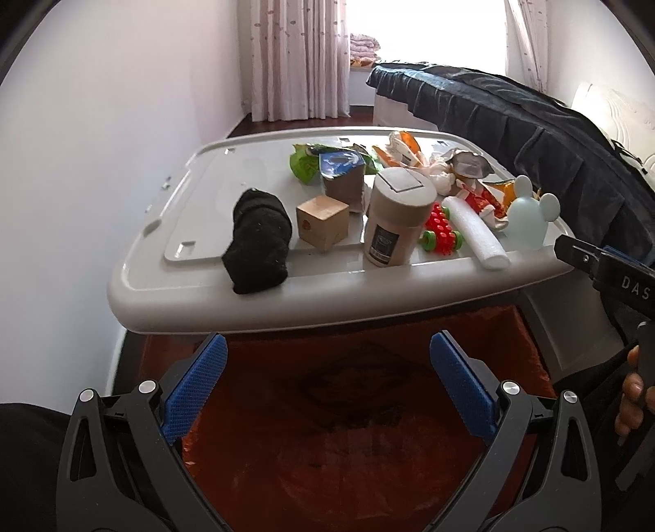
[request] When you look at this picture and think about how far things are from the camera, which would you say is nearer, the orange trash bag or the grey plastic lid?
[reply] The grey plastic lid
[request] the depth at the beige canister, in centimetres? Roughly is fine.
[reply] 17 cm
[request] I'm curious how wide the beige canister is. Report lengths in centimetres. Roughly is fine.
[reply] 4 cm
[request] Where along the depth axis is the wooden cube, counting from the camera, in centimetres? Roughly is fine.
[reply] 21 cm
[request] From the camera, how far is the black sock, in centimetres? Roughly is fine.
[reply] 18 cm
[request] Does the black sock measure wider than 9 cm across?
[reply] No
